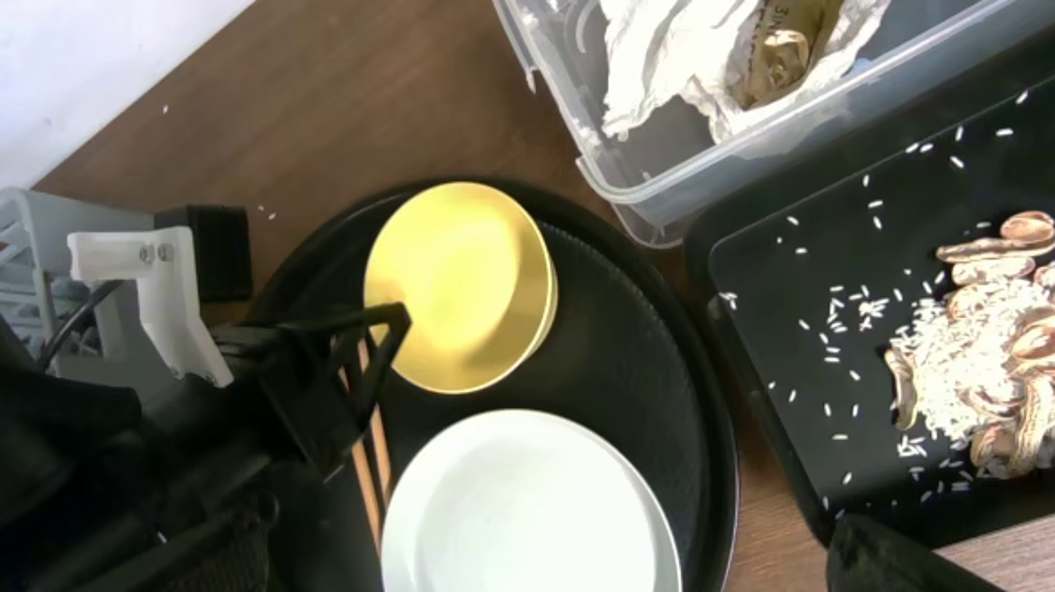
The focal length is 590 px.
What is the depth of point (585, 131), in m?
0.27
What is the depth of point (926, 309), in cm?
29.4
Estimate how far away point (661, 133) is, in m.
0.34
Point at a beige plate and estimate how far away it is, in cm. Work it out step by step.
Location: (458, 264)
Edge pixels: (419, 195), (502, 377)
Span in the image = sqrt((502 - 419)**2 + (377 - 195)**2) = 200 px
True span ~ 11.8 cm
Depth = focal length * true span / span in the image = 590 * 11.8 / 200 = 34.8 cm
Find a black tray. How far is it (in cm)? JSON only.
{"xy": [618, 374], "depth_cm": 34.7}
